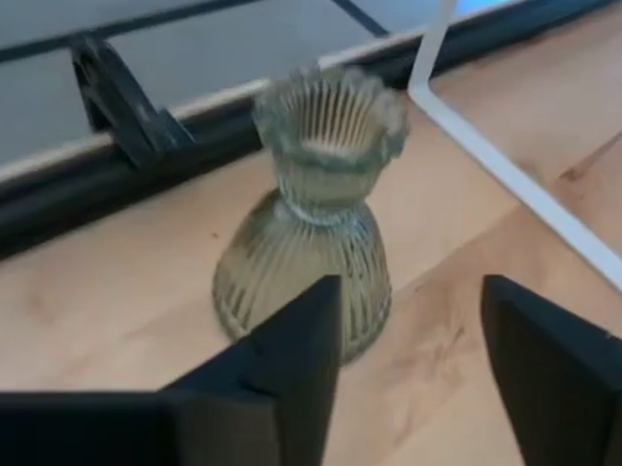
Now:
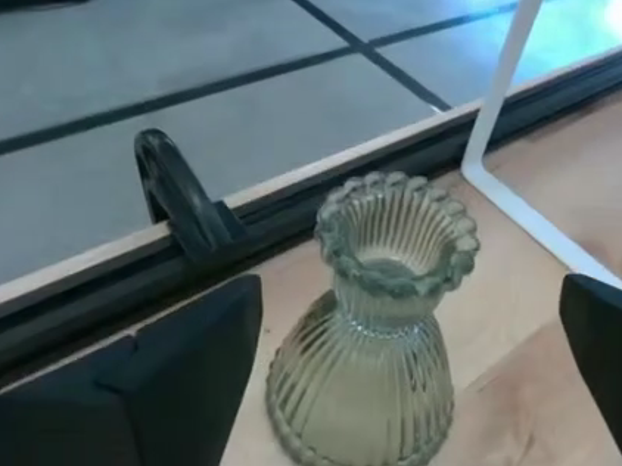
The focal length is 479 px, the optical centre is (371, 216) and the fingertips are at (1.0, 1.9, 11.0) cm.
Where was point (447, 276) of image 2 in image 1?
[378, 155]
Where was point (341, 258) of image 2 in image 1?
[277, 137]
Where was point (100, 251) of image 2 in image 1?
[39, 157]
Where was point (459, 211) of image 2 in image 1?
[391, 102]
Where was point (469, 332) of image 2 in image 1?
[408, 241]
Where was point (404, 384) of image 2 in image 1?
[342, 273]
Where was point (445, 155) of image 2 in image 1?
[392, 77]
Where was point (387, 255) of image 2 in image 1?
[324, 141]
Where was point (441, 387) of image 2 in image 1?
[378, 281]
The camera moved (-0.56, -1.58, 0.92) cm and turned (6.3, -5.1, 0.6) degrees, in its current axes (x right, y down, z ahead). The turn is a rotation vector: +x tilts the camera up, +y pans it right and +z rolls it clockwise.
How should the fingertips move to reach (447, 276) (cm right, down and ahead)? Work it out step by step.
Same point in image 1: (378, 155)
Lens distortion: small
Without the rotation = (378, 155) rotated by (-6.3, 5.1, -0.6) degrees = (420, 208)
Disparity in y = 208 − 276 = -68 px
Pixels from centre = 208 − 216 = -8 px
Depth = (focal length × move down − pixels from centre × move ahead) ÷ disparity = (479 × (-1.58) − (-8) × 0.92) ÷ (-68) = (-756.82 − (-7.36)) ÷ (-68) = -749.46 ÷ (-68) = 11.0 cm
Right of the camera = (x − centre x) × depth ÷ focal length = (447 − 371) × 11.0 ÷ 479 = 1.7 cm
Down from the camera = (y − centre y) × depth ÷ focal length = (276 − 216) × 11.0 ÷ 479 = 1.4 cm
From the fingertips = (right, down, depth) − fingertips = (1.7, 1.4, 11.0) − (1.0, 1.9, 11.0) = (0.7, -0.5, 0.0) cm
Between the fingers? yes
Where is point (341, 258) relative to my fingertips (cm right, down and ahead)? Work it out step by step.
Same point in image 1: (277, 137)
Lens distortion: small
Without the rotation = (277, 137) rotated by (-6.3, 5.1, -0.6) degrees = (321, 192)
Disparity in y = 192 − 258 = -66 px
Pixels from centre = 192 − 216 = -24 px
Depth = (focal length × move down − pixels from centre × move ahead) ÷ disparity = (479 × (-1.58) − (-24) × 0.92) ÷ (-66) = (-756.82 − (-22.08)) ÷ (-66) = -734.74 ÷ (-66) = 11.1 cm
Right of the camera = (x − centre x) × depth ÷ focal length = (341 − 371) × 11.1 ÷ 479 = -0.7 cm
Down from the camera = (y − centre y) × depth ÷ focal length = (258 − 216) × 11.1 ÷ 479 = 1.0 cm
From the fingertips = (right, down, depth) − fingertips = (-0.7, 1.0, 11.1) − (1.0, 1.9, 11.0) = (-1.7, -0.9, 0.1) cm
Between the fingers? yes
